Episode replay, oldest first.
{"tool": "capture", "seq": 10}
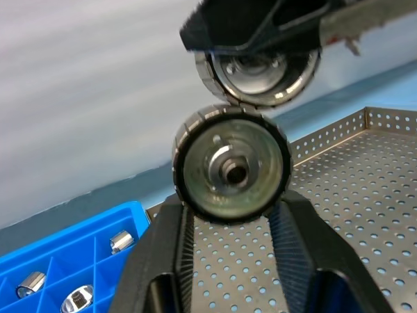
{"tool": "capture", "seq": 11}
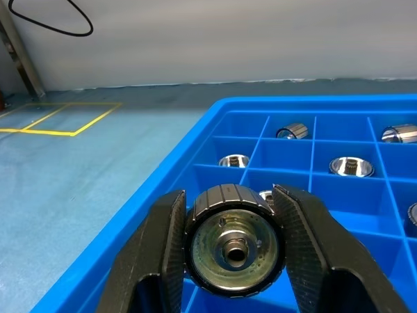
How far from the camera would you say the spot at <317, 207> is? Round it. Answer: 8 centimeters.
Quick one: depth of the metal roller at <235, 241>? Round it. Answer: 8 centimeters.
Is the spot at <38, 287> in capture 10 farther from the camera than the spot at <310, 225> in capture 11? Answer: Yes.
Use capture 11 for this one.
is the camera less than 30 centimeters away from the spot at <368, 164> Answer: Yes.
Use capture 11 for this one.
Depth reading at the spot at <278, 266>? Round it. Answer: 8 centimeters.
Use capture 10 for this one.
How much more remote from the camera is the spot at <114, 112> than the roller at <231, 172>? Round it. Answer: 45 centimeters.
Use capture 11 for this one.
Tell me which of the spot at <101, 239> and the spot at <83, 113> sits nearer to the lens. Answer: The spot at <101, 239>.
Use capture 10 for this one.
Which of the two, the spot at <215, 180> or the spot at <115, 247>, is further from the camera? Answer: The spot at <115, 247>.
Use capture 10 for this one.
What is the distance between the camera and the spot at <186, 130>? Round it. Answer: 8 centimeters.
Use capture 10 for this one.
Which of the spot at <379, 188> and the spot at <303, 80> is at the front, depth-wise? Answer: The spot at <303, 80>.
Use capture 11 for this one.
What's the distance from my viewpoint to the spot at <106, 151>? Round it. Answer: 38 centimeters.
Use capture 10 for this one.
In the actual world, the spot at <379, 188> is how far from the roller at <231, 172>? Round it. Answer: 30 centimeters.
